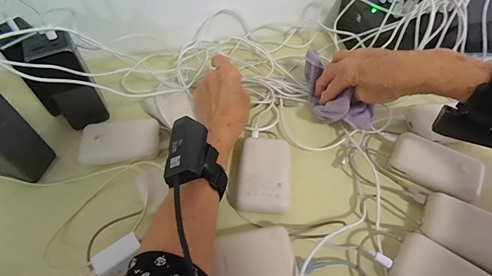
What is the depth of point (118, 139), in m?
0.395
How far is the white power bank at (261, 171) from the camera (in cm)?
37.5
